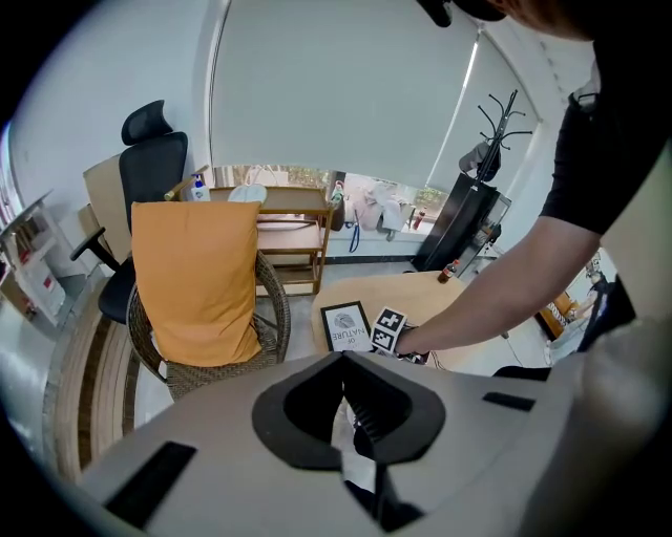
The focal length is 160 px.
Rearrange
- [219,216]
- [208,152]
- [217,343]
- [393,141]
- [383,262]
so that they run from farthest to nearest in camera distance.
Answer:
[383,262] → [393,141] → [208,152] → [217,343] → [219,216]

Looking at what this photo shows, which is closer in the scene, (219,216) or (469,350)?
(219,216)

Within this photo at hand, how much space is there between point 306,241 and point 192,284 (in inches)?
23.82

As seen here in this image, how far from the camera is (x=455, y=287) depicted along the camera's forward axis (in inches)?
32.19

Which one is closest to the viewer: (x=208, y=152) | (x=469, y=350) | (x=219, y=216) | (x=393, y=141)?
(x=219, y=216)

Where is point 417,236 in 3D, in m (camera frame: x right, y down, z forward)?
(0.768, -0.328, 1.435)

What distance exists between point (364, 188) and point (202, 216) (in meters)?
1.098

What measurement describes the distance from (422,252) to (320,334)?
1.398m

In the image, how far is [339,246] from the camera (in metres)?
1.290

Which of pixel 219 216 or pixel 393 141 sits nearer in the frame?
pixel 219 216

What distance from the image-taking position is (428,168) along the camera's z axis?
1.160 m

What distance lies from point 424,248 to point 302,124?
1.455 metres

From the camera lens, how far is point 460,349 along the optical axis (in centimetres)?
53.3

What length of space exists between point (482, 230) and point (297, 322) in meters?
1.647

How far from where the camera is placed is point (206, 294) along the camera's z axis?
35.0 cm

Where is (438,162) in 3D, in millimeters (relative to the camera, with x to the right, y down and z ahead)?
(898, -976, 1125)

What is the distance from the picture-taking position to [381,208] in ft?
3.662

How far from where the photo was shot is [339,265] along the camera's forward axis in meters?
1.438

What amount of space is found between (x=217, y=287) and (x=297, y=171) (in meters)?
1.007

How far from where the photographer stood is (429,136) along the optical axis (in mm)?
953

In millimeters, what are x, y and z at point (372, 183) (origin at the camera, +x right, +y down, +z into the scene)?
(260, -673, 1119)

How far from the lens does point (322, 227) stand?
1108 millimetres

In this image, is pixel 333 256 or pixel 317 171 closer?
pixel 317 171
